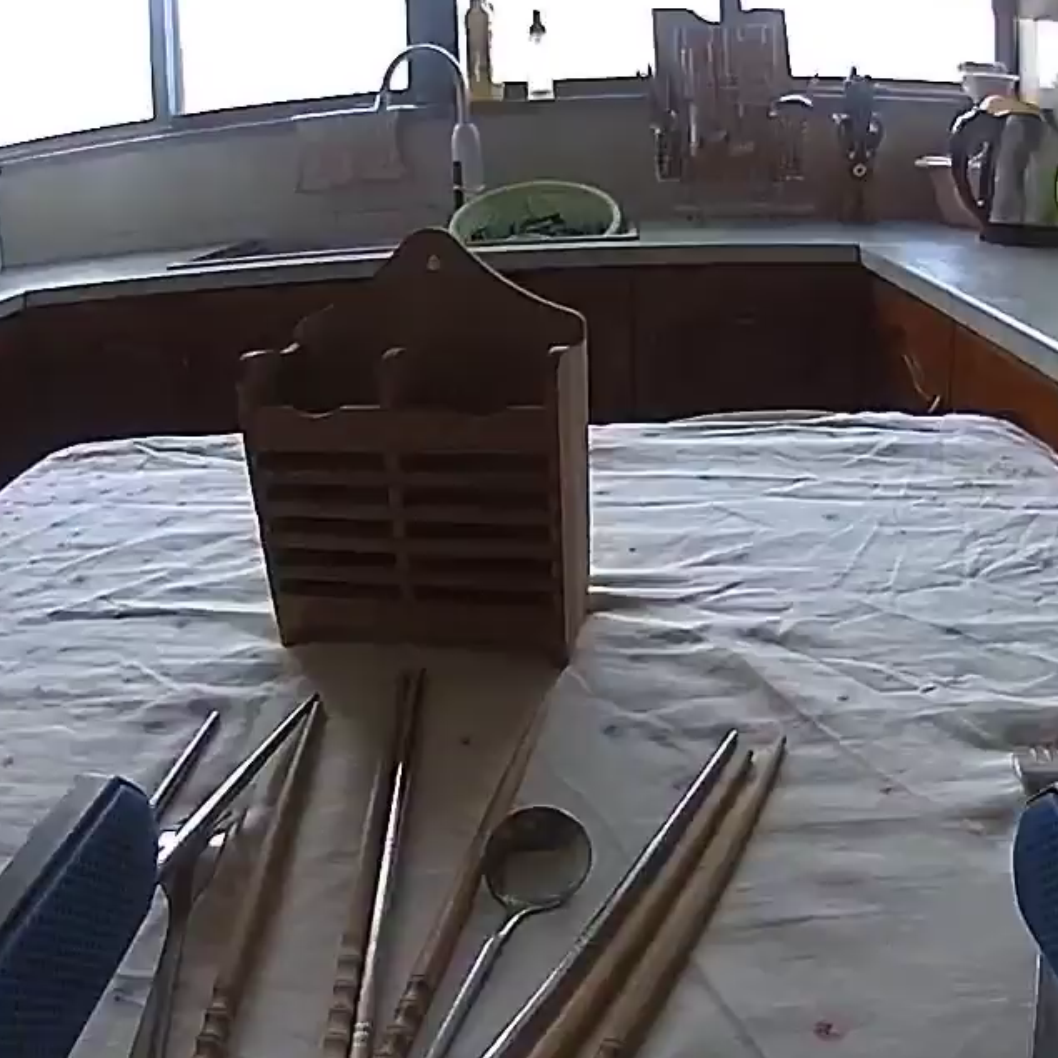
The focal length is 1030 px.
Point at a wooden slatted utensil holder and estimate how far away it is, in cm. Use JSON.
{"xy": [415, 435], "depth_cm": 37.6}
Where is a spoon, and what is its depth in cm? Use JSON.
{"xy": [537, 857], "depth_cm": 30.0}
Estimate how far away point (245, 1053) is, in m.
0.22
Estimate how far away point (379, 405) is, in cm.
37.8
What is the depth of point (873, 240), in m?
1.47
